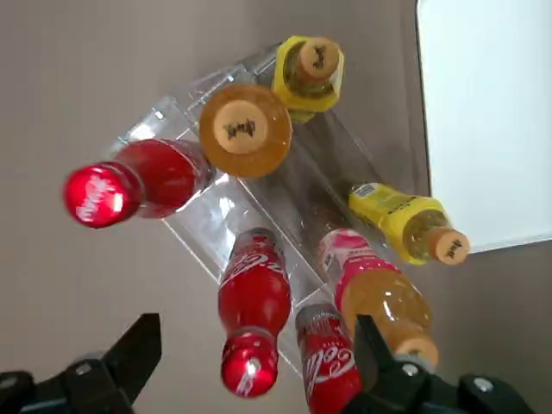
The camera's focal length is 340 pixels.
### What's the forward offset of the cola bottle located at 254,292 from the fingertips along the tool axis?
5.1 centimetres.

